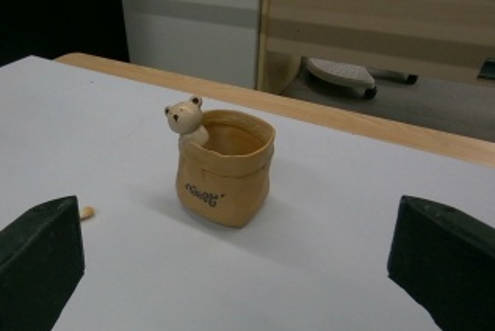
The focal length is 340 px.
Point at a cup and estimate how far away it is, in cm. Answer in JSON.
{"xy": [226, 170], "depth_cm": 25.6}
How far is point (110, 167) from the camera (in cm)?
37.3
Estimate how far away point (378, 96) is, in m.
1.809
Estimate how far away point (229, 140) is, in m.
0.313
